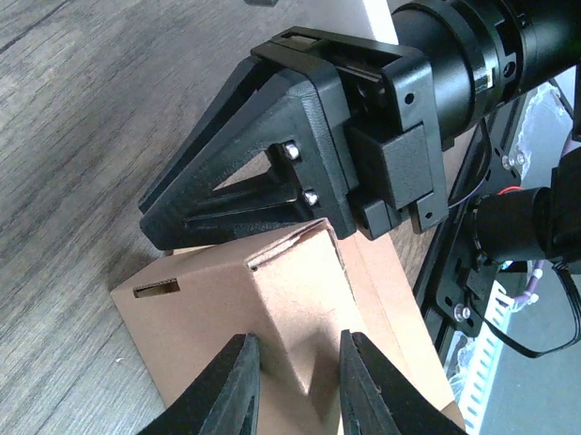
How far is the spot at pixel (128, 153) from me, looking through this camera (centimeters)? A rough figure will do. About 20 cm.
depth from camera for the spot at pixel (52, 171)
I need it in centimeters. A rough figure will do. Somewhere near 18 cm.
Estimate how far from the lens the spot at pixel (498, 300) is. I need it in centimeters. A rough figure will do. I'd say 36 cm.
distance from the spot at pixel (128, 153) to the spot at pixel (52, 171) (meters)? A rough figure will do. approx 0.04 m
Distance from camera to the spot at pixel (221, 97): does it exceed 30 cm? No
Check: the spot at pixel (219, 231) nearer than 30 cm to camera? Yes
